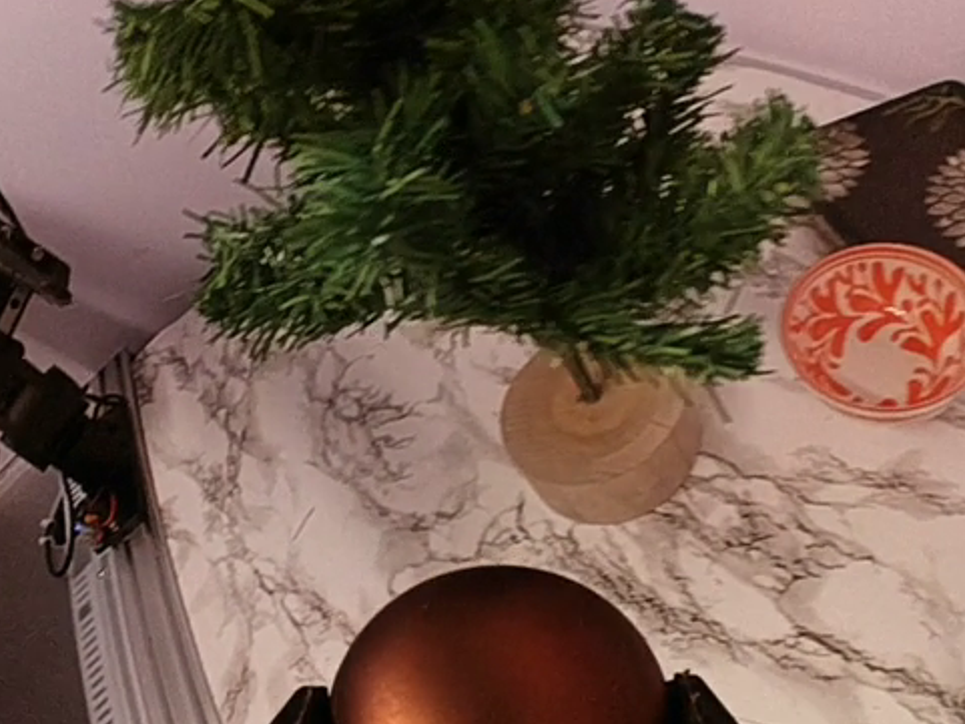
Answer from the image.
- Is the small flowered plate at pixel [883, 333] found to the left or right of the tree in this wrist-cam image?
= right
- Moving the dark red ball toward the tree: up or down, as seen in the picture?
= up
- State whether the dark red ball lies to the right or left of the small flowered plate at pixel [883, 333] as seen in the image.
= left
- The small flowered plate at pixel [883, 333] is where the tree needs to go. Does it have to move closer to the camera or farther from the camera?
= farther
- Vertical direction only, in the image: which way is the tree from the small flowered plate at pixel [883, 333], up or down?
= up
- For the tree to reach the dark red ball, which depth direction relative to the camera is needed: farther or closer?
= closer
